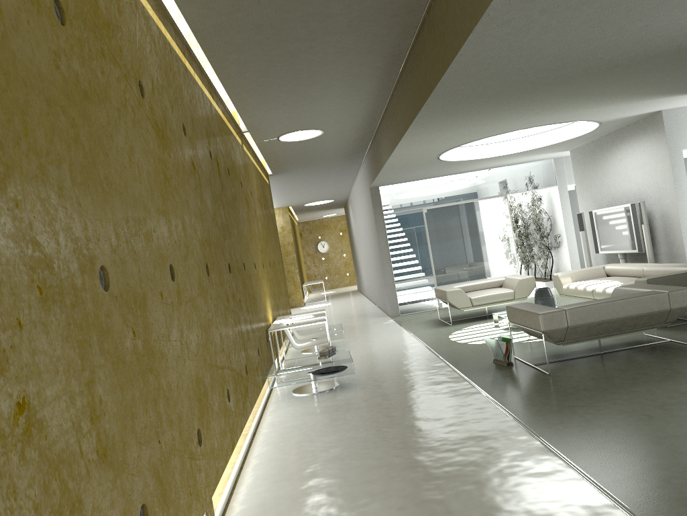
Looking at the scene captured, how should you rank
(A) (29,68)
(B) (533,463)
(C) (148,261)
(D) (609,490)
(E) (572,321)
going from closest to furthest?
(A) (29,68) < (C) (148,261) < (D) (609,490) < (B) (533,463) < (E) (572,321)

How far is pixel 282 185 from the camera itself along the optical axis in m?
14.2

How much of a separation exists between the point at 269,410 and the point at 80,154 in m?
4.21

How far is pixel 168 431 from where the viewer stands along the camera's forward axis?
2.68 m

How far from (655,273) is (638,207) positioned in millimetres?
2025

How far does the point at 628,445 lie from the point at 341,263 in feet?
78.4

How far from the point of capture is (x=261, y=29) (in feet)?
15.8

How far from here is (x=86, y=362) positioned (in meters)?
1.93

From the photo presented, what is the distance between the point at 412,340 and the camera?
875 cm

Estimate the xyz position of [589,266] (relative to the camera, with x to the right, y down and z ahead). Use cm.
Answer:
(456, 16, 1102)

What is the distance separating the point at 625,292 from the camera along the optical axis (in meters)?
6.23

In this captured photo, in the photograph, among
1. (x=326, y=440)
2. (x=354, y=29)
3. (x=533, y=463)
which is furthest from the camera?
(x=354, y=29)

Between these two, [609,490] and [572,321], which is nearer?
[609,490]

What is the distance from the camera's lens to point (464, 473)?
3.53 m

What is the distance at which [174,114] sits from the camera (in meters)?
3.96

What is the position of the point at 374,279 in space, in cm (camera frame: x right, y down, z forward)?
(77, 53, 1496)

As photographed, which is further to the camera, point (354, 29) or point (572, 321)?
point (572, 321)

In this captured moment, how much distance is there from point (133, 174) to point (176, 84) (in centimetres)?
162

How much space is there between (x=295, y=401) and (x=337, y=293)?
17.1 m

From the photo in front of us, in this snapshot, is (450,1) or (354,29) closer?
(450,1)

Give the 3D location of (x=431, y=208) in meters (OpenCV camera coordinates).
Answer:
(1.82, -1.02, 12.30)

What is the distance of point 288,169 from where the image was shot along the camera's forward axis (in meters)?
12.0

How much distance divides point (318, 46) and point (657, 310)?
3.94 metres
